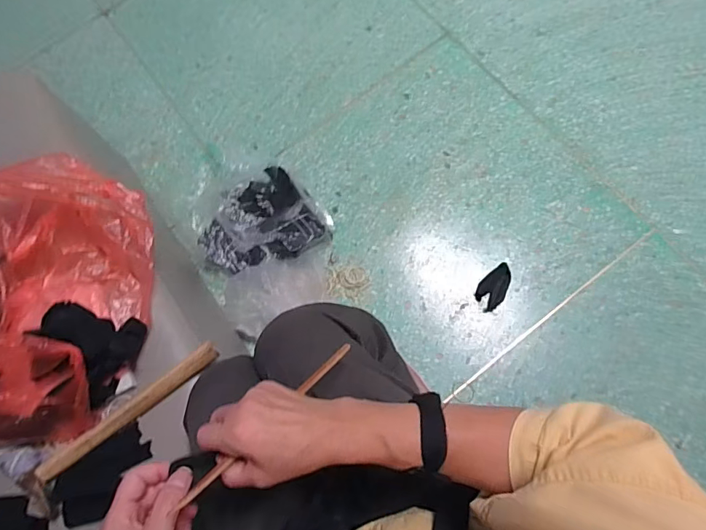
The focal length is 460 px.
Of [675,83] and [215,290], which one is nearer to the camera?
[215,290]

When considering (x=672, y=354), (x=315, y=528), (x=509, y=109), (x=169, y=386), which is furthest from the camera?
(x=509, y=109)

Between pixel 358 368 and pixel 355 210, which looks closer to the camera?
pixel 358 368

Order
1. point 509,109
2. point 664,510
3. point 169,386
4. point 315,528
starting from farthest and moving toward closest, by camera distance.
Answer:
point 509,109, point 169,386, point 315,528, point 664,510

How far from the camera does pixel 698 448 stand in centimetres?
91.3

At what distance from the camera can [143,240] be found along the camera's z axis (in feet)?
2.160

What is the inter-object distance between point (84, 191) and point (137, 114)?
63.1 centimetres

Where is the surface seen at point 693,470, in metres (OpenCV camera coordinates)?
(0.676, 0.407, 0.903)

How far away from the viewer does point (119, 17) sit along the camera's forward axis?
127.8cm

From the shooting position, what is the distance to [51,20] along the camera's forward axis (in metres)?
1.273

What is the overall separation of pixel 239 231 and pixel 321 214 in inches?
7.22

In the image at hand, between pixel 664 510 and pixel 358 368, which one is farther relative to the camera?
pixel 358 368

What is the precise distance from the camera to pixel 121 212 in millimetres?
652

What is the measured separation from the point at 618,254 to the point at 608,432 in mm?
823

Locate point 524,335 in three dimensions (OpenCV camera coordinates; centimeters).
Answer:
(37.0, 15.3, 98.5)

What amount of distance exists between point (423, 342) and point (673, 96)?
879 mm

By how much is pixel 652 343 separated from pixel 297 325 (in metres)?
0.809

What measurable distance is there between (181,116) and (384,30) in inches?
22.69

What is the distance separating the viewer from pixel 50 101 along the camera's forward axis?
86.0 centimetres

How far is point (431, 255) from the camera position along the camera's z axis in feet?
3.411

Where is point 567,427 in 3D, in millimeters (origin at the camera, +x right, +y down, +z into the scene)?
(164, 124, 348)

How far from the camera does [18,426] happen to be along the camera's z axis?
0.559 m

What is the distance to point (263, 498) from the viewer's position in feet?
1.652
